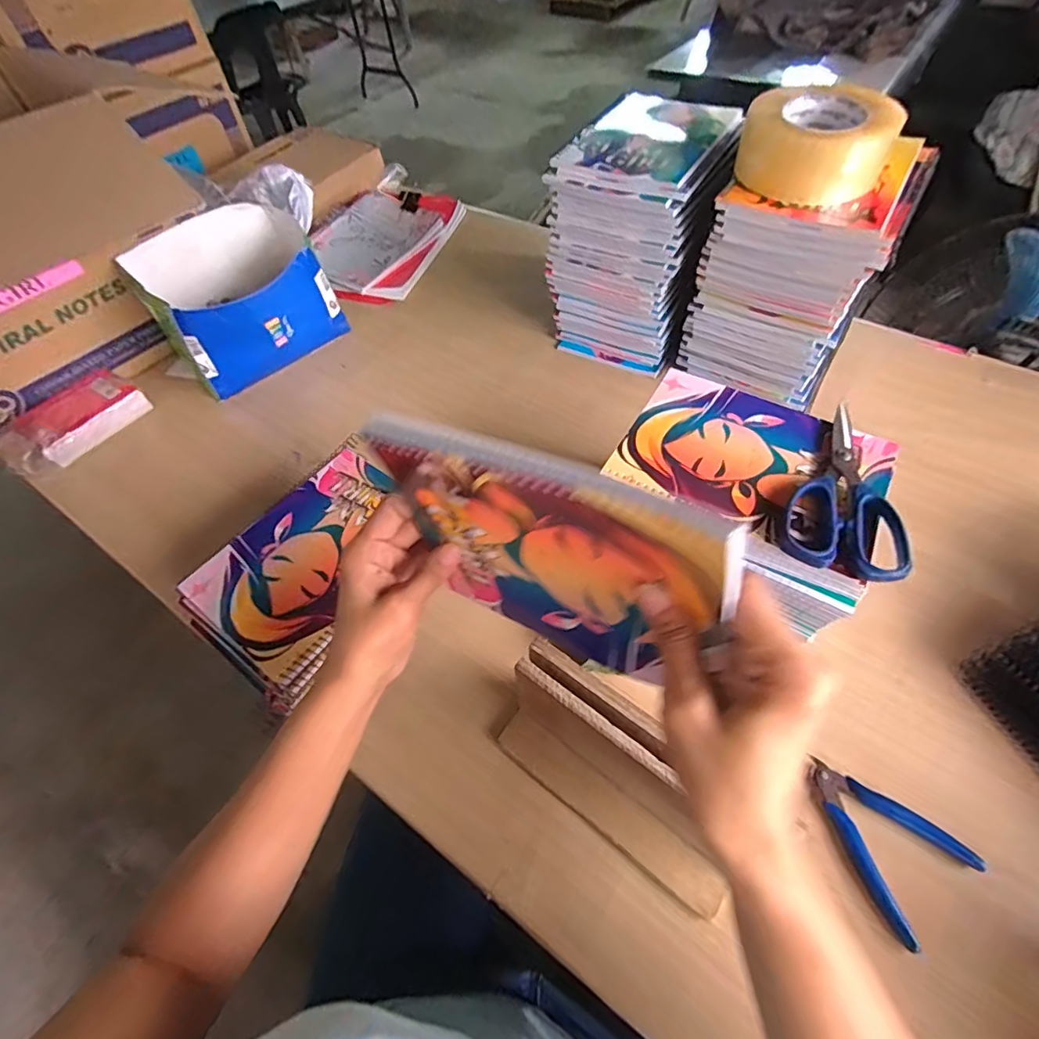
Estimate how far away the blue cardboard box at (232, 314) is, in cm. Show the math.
Opposite edges: (164, 332), (313, 250)
True size parallel to the image plane ~ 23.6 cm
Size in pixels = sqrt((313 - 164)**2 + (332 - 250)**2) = 170 px
Focal length ~ 510 px
Distance = focal length * true size / size in pixels = 510 * 23.6 / 170 = 70.8 cm
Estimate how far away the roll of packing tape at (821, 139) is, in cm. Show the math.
Opposite edges: (740, 137), (898, 137)
True size parallel to the image plane ~ 14.8 cm
Size in pixels = 898 - 740 = 158 px
Distance = focal length * true size / size in pixels = 510 * 14.8 / 158 = 47.8 cm
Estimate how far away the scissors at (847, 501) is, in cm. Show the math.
Opposite edges: (844, 406), (845, 574)
True size parallel to the image plane ~ 12.5 cm
Size in pixels = sqrt((845 - 844)**2 + (574 - 406)**2) = 168 px
Distance = focal length * true size / size in pixels = 510 * 12.5 / 168 = 37.9 cm
